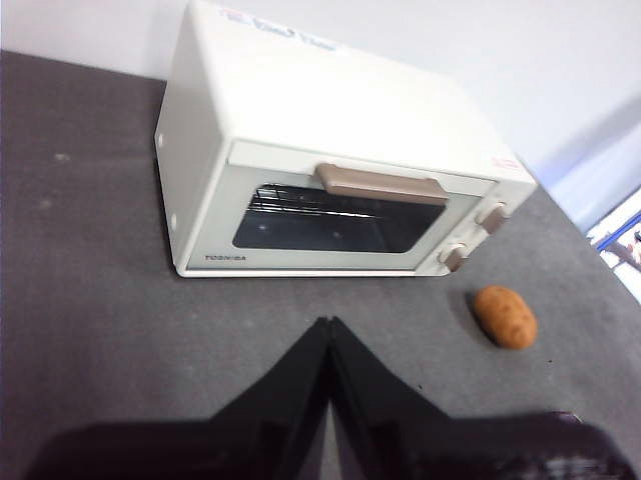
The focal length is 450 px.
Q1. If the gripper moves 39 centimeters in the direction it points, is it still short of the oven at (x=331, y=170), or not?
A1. no

